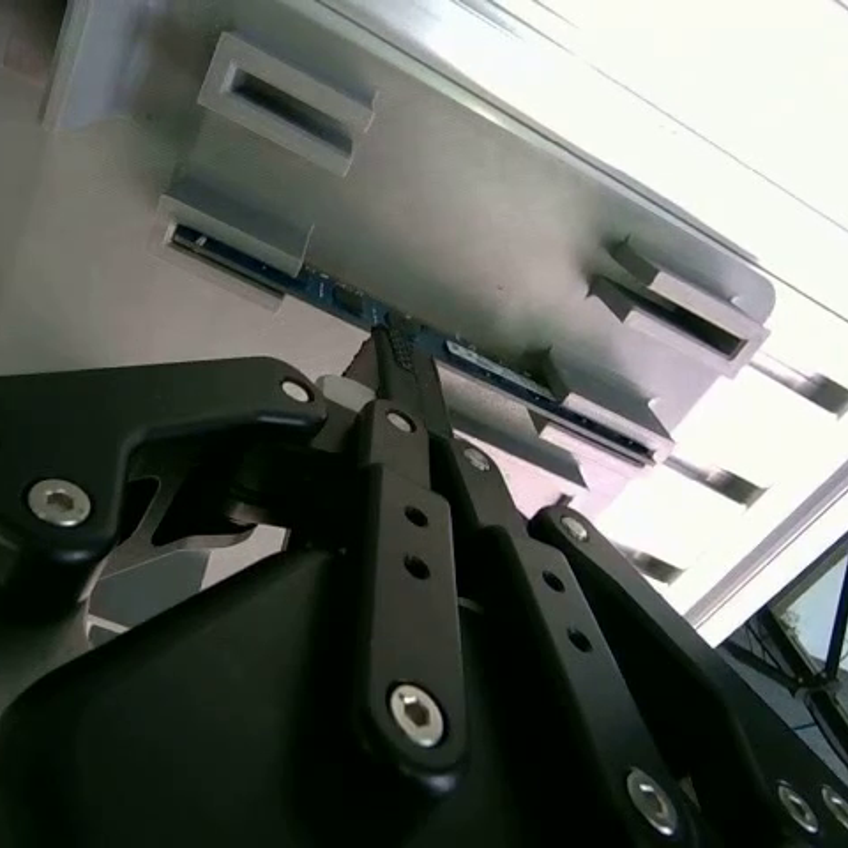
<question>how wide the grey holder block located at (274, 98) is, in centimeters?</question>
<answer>1.5 cm</answer>
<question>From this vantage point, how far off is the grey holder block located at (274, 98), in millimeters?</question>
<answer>151 mm</answer>
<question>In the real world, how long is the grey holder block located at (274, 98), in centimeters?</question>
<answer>3.4 cm</answer>
